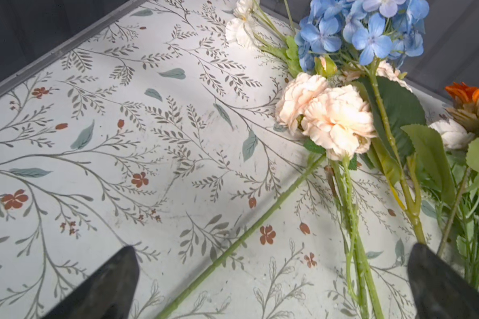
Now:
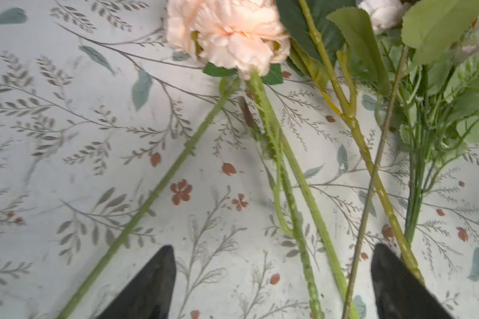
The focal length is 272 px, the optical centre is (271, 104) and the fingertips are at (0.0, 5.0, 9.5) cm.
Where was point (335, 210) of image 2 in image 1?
[389, 297]
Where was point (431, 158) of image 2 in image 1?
out of view
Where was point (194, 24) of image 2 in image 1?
[305, 110]
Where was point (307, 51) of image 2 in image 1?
[388, 151]
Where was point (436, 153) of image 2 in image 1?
out of view
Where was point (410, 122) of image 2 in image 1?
[467, 236]
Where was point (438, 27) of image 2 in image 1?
out of view
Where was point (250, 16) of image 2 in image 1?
[351, 116]
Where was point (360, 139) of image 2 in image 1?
[421, 237]
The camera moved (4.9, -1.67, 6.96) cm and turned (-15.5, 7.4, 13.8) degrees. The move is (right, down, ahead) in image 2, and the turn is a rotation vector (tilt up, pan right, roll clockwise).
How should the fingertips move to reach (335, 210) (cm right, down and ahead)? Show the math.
Same point in image 1: (389, 297)
Lens distortion: small, but non-square pixels can throw off triangulation
Estimated depth ≈ 22.7 cm
Right of the camera ≈ 5.3 cm
Down from the camera ≈ 8.3 cm
From the fingertips = (right, down, depth) − fingertips = (5.3, 8.3, 22.7) − (0.0, 5.0, 9.5) = (5.3, 3.3, 13.2) cm
Between the fingers? no
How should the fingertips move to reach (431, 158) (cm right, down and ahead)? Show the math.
Same point in image 1: out of view, so can't triangulate
Estimated depth ≈ 24.0 cm
Right of the camera ≈ 14.1 cm
Down from the camera ≈ 4.5 cm
From the fingertips = (right, down, depth) − fingertips = (14.1, 4.5, 24.0) − (0.0, 5.0, 9.5) = (14.1, -0.5, 14.5) cm
Between the fingers? no
